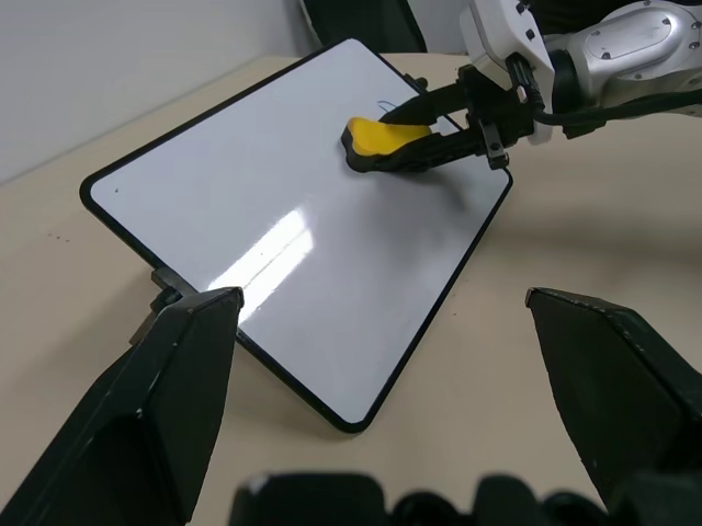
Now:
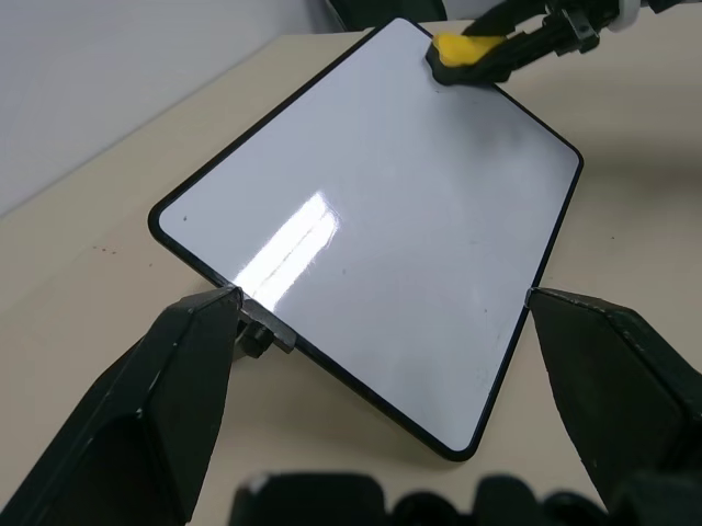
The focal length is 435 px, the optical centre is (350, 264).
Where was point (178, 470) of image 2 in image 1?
on the gripper
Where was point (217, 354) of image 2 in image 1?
on the gripper
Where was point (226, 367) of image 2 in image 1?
on the gripper
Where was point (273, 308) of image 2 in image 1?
hidden
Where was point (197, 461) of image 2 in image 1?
on the gripper
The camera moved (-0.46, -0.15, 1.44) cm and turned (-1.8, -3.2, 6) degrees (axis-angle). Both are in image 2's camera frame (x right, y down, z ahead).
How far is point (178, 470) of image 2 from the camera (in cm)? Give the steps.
In image 1: it moves with the camera, so can't triangulate
Depth ≈ 6.5 cm
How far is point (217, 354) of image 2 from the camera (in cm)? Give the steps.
In image 1: it moves with the camera, so can't triangulate
Depth ≈ 8.5 cm
